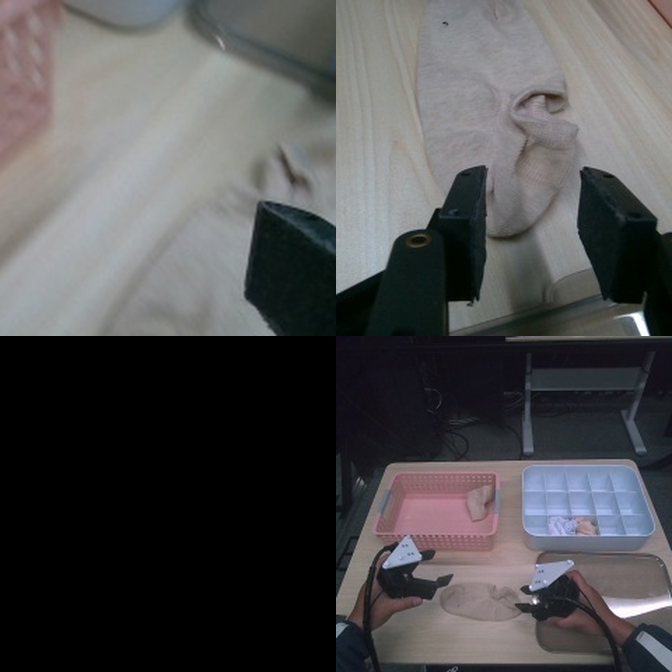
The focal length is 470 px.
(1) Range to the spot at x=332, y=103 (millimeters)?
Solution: 285
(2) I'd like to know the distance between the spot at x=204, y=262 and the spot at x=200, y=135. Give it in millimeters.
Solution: 75
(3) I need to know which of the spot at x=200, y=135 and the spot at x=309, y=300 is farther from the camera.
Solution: spot at x=200, y=135
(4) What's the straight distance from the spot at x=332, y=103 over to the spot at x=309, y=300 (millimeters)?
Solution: 214
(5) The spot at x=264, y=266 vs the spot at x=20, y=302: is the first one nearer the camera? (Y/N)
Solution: Y
